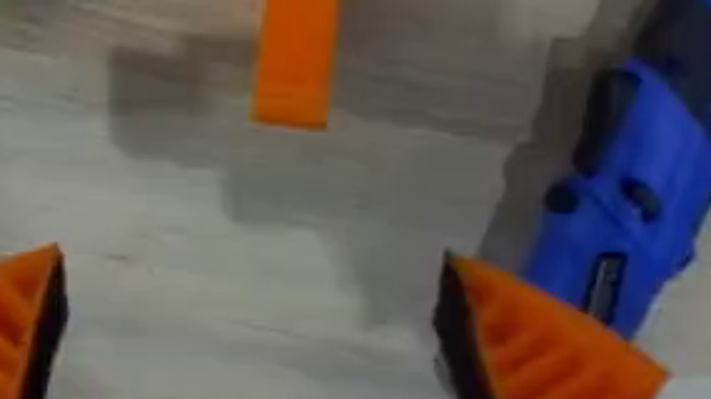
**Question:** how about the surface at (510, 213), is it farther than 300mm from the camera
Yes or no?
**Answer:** yes

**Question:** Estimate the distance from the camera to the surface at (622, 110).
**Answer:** 312mm

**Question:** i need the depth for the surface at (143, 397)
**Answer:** 376mm

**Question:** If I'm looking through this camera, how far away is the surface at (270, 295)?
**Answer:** 362mm

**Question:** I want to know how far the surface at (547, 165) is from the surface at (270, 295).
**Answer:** 116mm

